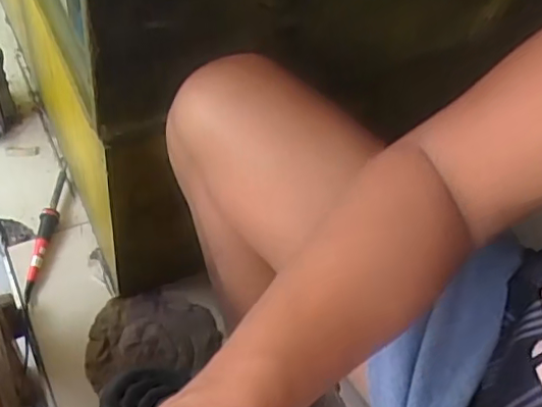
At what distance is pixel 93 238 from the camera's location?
2.964 feet

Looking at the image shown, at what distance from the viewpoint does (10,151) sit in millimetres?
997

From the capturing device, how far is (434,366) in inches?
17.62

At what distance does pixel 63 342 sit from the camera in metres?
0.792

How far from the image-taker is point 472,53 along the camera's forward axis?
2.448ft

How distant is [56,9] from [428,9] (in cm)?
40.2

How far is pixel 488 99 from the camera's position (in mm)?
356

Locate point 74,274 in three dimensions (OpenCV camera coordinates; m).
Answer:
(-0.293, 0.106, 0.858)

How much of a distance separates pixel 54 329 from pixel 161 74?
1.423 ft

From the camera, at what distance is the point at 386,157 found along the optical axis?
377 mm

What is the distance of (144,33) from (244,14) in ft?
0.295

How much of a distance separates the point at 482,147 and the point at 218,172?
0.189 meters

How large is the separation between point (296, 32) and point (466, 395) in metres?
0.347

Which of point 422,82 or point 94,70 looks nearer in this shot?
point 94,70

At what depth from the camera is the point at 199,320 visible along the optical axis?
85.1 centimetres

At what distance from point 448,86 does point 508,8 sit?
9.3cm

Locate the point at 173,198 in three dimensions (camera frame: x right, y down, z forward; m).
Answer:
(-0.123, -0.006, 0.738)

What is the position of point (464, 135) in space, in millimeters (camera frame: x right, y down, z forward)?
(96, -34, 358)

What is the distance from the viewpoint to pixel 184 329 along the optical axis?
0.835 metres

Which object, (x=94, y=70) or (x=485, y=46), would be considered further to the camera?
(x=485, y=46)
